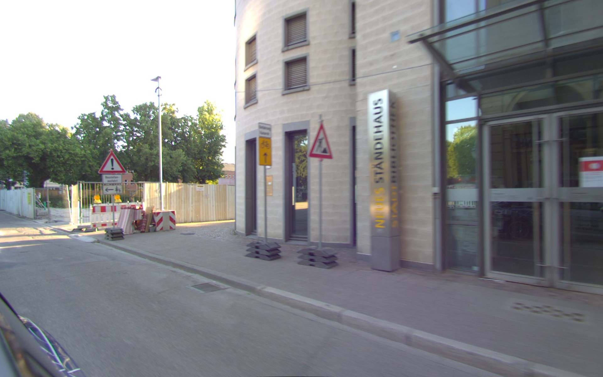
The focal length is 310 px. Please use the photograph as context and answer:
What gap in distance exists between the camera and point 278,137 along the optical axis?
7095 millimetres

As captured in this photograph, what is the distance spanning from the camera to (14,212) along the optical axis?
84.4 feet

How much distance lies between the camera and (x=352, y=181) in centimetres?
804

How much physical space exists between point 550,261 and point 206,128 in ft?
223

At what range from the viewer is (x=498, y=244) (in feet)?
17.3

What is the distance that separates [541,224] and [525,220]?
599 cm

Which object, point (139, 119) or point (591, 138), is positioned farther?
point (139, 119)

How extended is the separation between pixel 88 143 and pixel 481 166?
49.9 m

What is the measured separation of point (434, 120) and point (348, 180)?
9.28 feet

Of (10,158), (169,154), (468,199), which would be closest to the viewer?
(468,199)

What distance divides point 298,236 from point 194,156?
222ft

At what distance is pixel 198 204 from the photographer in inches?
663

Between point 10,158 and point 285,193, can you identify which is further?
point 10,158

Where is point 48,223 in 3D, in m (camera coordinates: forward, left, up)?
(17.66, 13.99, -2.00)

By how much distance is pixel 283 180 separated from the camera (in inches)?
347

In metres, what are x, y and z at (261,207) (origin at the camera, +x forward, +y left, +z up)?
(9.41, 1.07, -0.59)

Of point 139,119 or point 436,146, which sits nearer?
point 436,146

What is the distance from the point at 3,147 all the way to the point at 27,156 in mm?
2420

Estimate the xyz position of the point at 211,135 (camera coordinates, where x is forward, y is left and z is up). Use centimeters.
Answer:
(7013, 1915, 1122)

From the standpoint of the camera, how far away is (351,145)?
8013mm

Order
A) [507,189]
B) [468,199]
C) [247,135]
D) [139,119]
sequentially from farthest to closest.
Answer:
[139,119] → [247,135] → [468,199] → [507,189]

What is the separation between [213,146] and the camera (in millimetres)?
70866

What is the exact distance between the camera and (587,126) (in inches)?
326
